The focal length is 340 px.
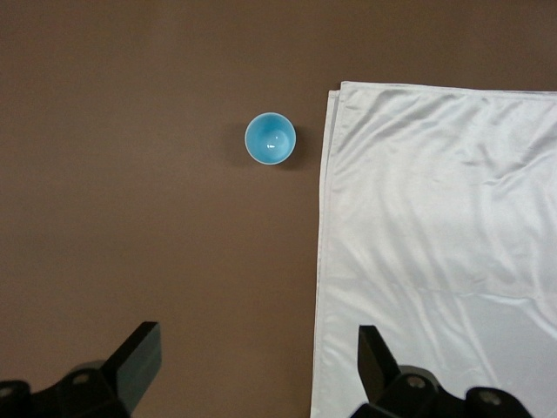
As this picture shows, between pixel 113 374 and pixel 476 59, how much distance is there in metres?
0.66

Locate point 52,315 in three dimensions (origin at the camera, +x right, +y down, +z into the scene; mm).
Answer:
(-435, 196, 636)

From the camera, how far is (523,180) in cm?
56.5

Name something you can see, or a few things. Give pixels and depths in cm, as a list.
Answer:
- blue cup (271, 139): 58.6 cm

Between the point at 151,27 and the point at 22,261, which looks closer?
the point at 151,27

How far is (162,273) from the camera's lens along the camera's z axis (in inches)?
24.35

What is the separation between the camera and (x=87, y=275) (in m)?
0.62

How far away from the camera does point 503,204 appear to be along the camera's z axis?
0.57 m

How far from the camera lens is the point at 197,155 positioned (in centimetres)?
59.8

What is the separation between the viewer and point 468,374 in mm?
601

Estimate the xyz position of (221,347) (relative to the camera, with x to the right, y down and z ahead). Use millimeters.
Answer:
(-111, 251, 624)

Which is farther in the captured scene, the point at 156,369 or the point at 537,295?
the point at 537,295

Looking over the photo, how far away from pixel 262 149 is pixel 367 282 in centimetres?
29.9

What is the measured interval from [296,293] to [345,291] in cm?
8.7

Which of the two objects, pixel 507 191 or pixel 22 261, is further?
pixel 22 261

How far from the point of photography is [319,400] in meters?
0.62

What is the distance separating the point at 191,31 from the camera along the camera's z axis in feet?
1.90

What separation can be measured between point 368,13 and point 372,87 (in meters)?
0.12
